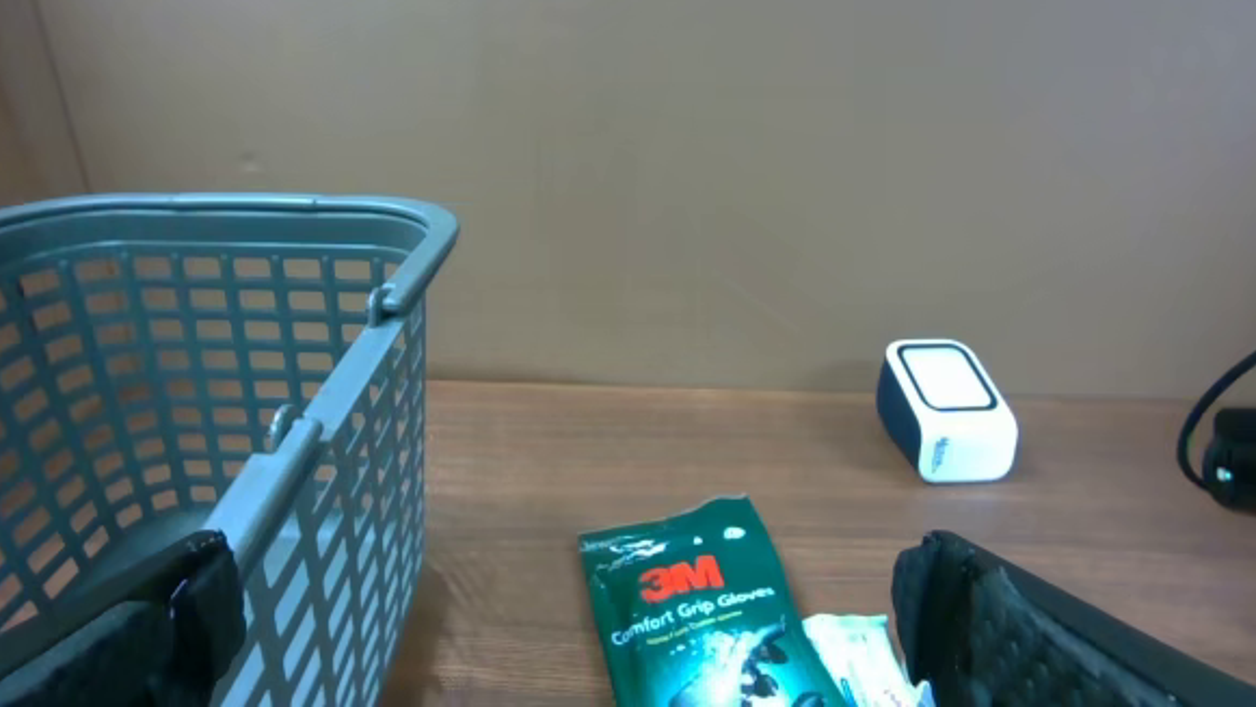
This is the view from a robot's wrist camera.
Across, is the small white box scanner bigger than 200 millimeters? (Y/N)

N

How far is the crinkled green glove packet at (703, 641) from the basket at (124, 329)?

About 459 millimeters

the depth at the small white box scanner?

About 631 millimeters

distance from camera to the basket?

About 508 millimeters

